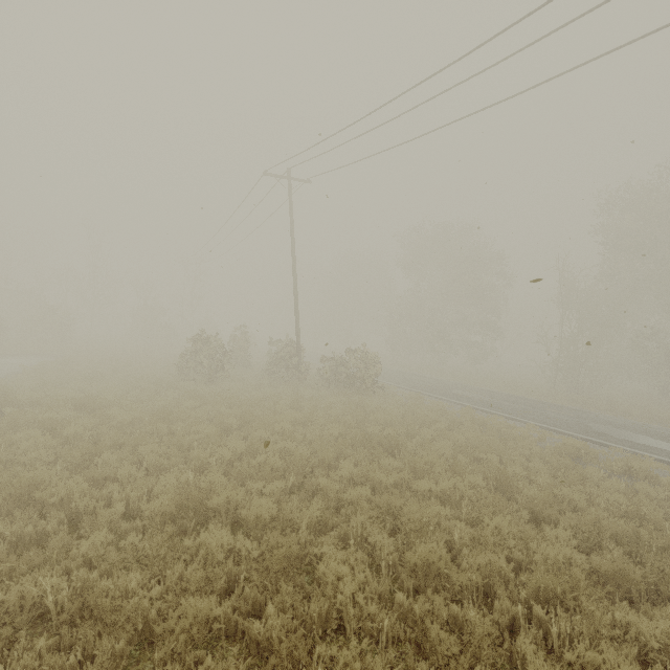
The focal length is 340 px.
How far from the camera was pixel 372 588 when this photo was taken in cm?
462

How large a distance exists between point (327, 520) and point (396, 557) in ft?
4.30

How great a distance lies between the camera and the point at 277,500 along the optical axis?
715 centimetres

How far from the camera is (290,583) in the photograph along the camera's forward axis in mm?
4254

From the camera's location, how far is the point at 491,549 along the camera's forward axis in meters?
5.52

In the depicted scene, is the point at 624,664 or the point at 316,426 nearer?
the point at 624,664

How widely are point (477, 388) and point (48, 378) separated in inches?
980

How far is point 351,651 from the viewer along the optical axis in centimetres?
363

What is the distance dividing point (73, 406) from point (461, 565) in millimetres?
12432

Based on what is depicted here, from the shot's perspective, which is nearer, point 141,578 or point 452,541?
point 141,578

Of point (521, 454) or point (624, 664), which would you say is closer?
point (624, 664)

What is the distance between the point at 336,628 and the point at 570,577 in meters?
3.64

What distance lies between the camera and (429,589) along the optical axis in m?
4.48

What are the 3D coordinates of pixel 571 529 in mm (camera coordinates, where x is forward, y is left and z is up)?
(6461, -4553, -3745)

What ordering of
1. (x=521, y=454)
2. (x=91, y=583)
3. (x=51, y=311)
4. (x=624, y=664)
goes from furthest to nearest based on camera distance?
(x=51, y=311) → (x=521, y=454) → (x=91, y=583) → (x=624, y=664)

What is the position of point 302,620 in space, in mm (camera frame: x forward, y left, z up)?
(4078, 401, -3473)

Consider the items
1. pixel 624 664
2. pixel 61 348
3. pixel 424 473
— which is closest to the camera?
pixel 624 664

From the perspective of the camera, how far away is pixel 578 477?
8352 millimetres

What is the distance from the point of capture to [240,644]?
3928 millimetres

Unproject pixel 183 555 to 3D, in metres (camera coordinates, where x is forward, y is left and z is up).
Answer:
(4.81, 2.17, -3.16)
